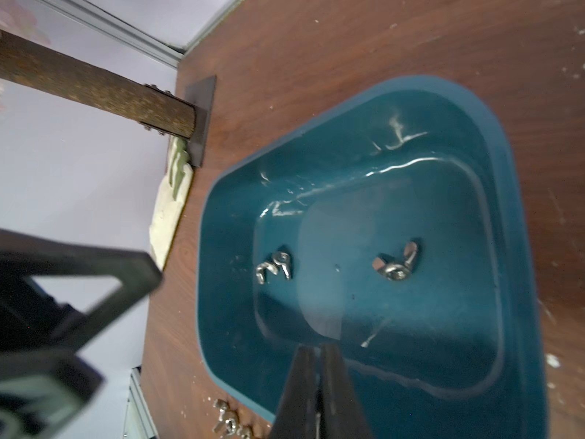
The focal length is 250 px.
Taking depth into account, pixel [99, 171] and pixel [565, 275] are 0.724 m apart.
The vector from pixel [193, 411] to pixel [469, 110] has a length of 0.468 m.
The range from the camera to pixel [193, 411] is 0.373 m.
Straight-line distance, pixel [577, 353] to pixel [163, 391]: 0.572 m.
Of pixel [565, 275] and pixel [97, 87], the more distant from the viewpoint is pixel [97, 87].
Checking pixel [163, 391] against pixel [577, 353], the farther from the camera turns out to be pixel [163, 391].
